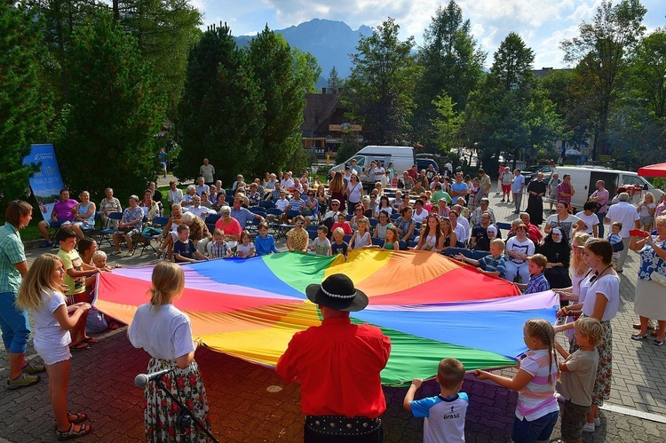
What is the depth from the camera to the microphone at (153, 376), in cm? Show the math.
Edge pixels: (138, 387), (173, 367)
Real size across the line of sight: about 22.4 cm
Size in the image = sqrt((173 - 138)^2 + (387 - 367)^2) = 40 px
Focal length: about 480 px
Depth = focal length * real size / size in the image = 480 * 22.4 / 40 = 268.8 cm
